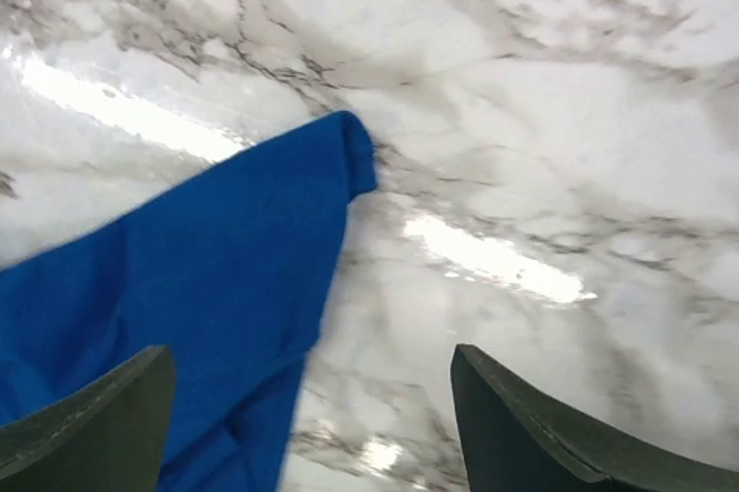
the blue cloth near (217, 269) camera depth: 30.9 cm
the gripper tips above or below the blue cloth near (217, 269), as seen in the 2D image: below
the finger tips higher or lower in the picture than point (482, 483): higher
